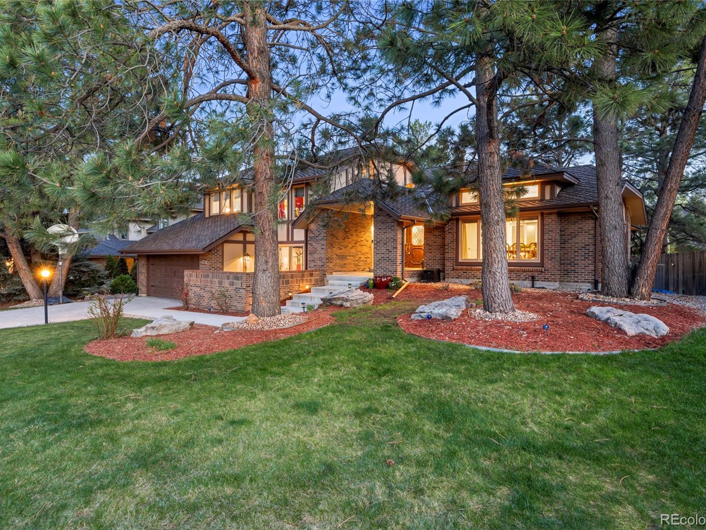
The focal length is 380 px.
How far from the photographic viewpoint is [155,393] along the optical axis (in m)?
4.12

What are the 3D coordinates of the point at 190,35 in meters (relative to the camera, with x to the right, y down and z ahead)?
(-2.79, -3.93, 6.41)

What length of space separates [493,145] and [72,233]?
6.77 meters

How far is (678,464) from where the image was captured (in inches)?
104

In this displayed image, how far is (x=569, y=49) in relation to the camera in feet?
12.8

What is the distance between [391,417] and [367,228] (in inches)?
490

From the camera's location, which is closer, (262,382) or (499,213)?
(262,382)

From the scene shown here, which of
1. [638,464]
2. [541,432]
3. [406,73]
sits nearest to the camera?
[638,464]

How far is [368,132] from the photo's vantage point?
817 cm

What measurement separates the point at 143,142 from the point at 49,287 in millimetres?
14384

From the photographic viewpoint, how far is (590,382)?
390cm

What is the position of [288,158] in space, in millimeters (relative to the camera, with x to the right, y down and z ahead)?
(-1144, -1873, 6632)

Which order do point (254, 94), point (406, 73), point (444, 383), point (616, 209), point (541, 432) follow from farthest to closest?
point (616, 209), point (254, 94), point (406, 73), point (444, 383), point (541, 432)

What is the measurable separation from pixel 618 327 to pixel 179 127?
6814 mm

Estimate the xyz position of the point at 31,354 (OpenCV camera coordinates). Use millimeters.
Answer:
(-5271, 1459, 6056)

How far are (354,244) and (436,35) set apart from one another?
9.99 meters

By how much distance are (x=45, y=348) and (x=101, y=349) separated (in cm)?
118

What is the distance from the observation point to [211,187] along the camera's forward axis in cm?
651

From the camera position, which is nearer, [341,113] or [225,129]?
[225,129]

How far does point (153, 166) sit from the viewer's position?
4.50 m

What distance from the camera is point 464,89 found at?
6.05 m

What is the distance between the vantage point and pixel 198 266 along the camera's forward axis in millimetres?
15073

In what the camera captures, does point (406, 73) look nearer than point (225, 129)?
No
